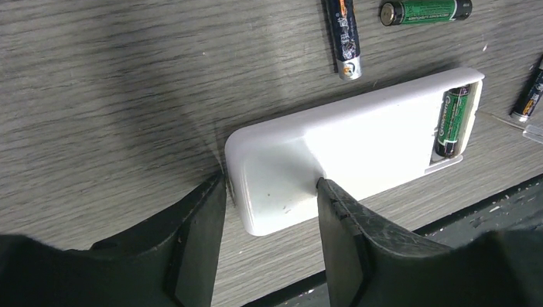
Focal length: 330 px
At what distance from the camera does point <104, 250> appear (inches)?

2.7 inches.

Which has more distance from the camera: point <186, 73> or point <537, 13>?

Point <537, 13>.

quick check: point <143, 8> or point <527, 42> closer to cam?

Point <143, 8>.

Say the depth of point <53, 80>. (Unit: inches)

4.2 inches.

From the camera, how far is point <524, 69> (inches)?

7.7 inches.

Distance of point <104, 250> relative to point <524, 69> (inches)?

9.2 inches.

